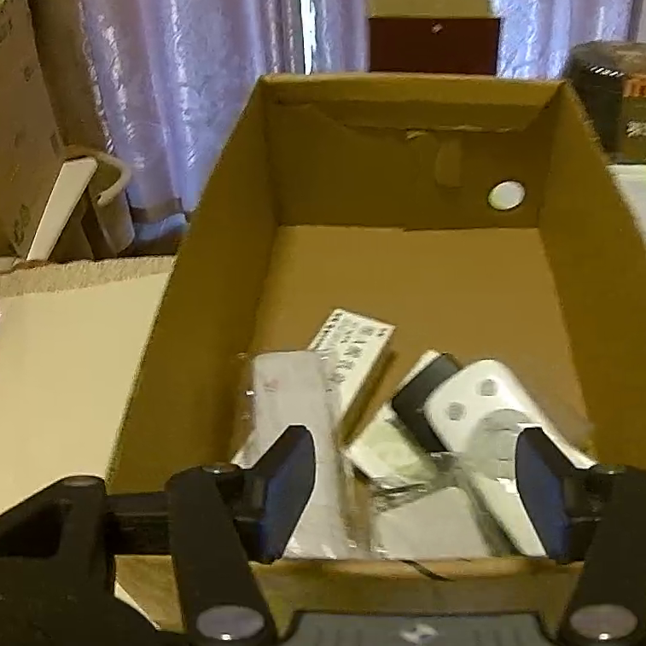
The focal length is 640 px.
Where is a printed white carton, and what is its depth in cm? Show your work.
Location: (351, 351)
Edges: (320, 357), (378, 381)
Size in the image = √((378 − 320)² + (381 − 357)²) = 63 px
Real size ≈ 3.5 cm
Depth = focal length × real size / size in the image = 640 × 3.5 / 63 = 35.6 cm
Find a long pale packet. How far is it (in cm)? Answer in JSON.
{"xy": [287, 398], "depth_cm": 32.2}
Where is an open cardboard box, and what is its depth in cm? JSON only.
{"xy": [423, 286], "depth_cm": 44.8}
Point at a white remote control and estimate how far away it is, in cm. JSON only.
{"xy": [488, 415], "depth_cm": 27.3}
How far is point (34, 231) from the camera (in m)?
1.01
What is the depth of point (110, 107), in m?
1.51
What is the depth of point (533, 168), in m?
0.46
